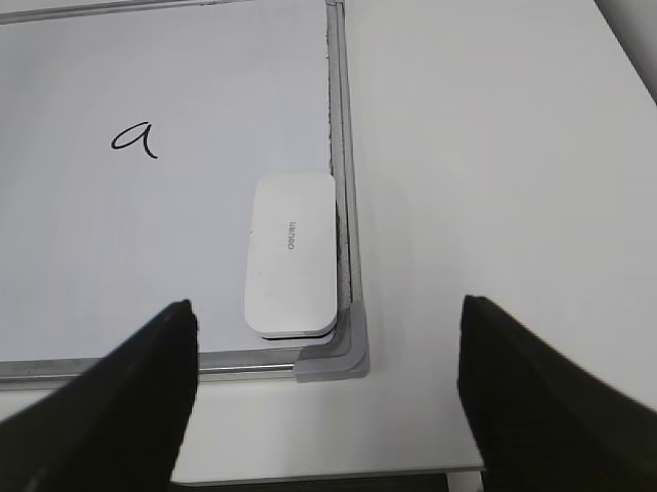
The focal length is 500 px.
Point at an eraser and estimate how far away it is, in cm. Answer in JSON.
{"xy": [293, 254], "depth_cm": 35.1}
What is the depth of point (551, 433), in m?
0.075
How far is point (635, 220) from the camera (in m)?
0.376
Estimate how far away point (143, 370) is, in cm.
8.9
